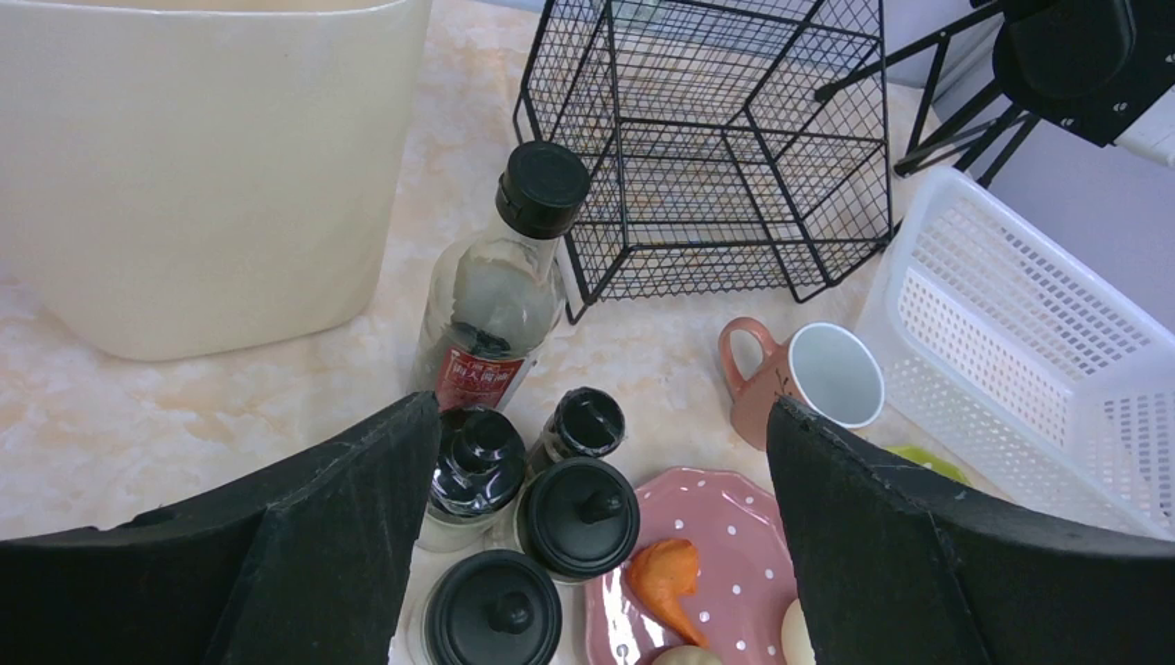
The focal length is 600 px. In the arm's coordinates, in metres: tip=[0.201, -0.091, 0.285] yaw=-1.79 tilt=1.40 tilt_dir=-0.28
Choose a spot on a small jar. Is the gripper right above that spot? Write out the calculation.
Small jar: at (487, 619)
Spot straight below the gripper: (448, 570)
Offset right in the picture ≈ 0.007 m
Offset up in the picture ≈ -0.036 m
Picture right, in the arm's axes = (cos(yaw), sin(yaw)) = (cos(-1.79), sin(-1.79)) = (-0.217, -0.976)
Picture up, in the arm's axes = (-sin(yaw), cos(yaw)) = (0.976, -0.217)
Move = offset right × picture right + offset up × picture up = 0.007 × (-0.217, -0.976) + (-0.036) × (0.976, -0.217) = (-0.037, 0.001) m
Target = tip + move = (0.201, -0.091) + (-0.037, 0.001) = (0.164, -0.090) m
Length of the move = √((-0.037)² + 0.001²) = 0.037 m
Lined up (within 0.02 m)? 0.037 ≥ 0.02, so no
